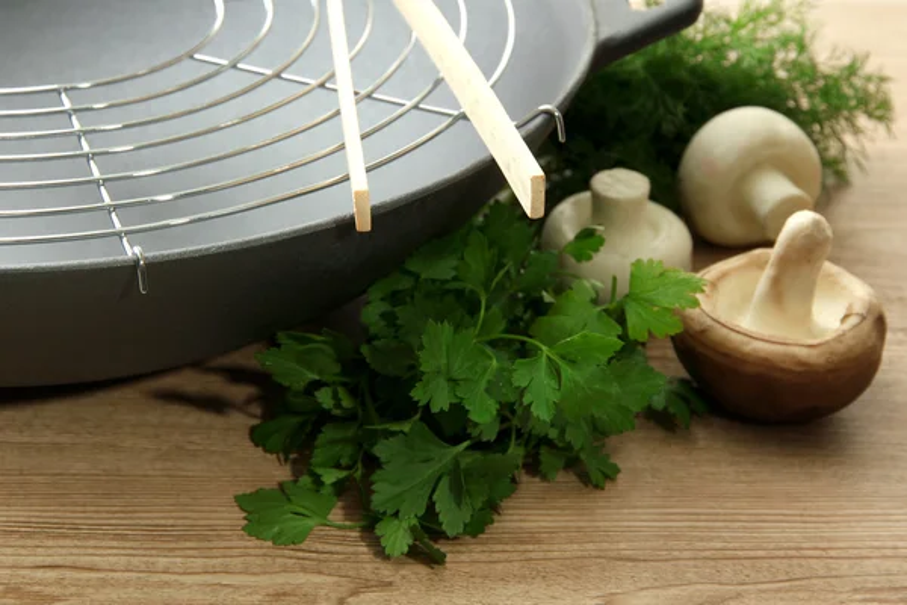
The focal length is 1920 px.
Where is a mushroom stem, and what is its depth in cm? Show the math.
Position in the image: (791, 279)
Endpoints: (773, 335), (814, 212)
Size in the image = √((814 - 773)² + (335 - 212)²) = 130 px
Real size ≈ 3.9 cm
Depth = focal length × real size / size in the image = 1920 × 3.9 / 130 = 57.6 cm
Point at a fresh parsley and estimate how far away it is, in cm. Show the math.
Position in the image: (463, 389)
Endpoints: (236, 498), (699, 280)
Size in the image = √((699 - 236)² + (498 - 280)²) = 512 px
Real size ≈ 14.8 cm
Depth = focal length × real size / size in the image = 1920 × 14.8 / 512 = 55.5 cm
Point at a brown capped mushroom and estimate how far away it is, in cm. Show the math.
Position in the image: (783, 330)
Endpoints: (693, 378), (866, 285)
Size in the image = √((866 - 693)² + (378 - 285)²) = 196 px
Real size ≈ 5.9 cm
Depth = focal length × real size / size in the image = 1920 × 5.9 / 196 = 57.8 cm
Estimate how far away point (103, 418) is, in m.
0.59
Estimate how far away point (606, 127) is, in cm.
68.0
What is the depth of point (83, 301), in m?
0.51
